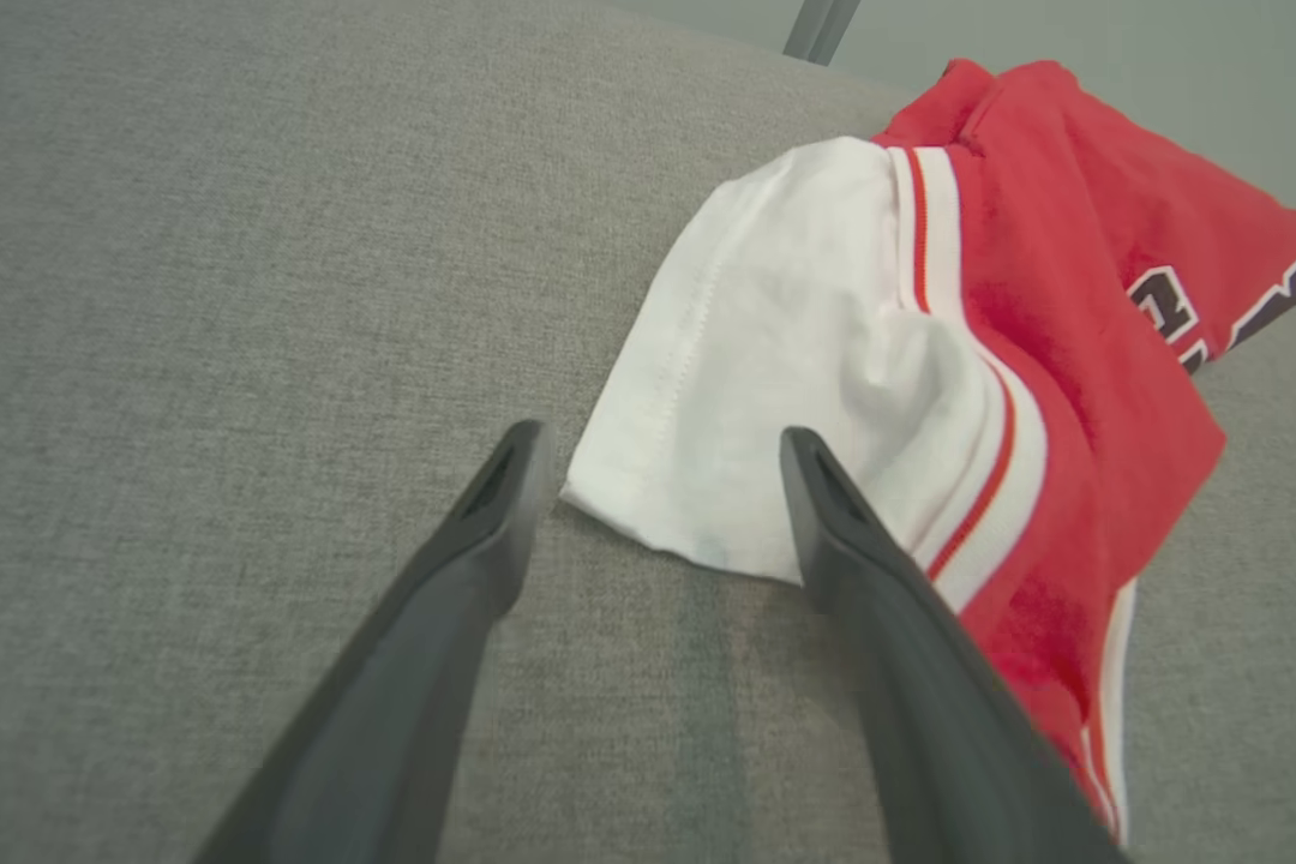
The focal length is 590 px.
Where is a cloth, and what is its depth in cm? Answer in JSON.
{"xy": [953, 289], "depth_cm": 15.6}
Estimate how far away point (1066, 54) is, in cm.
63.3
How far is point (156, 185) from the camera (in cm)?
14.5
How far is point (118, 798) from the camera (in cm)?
8.5
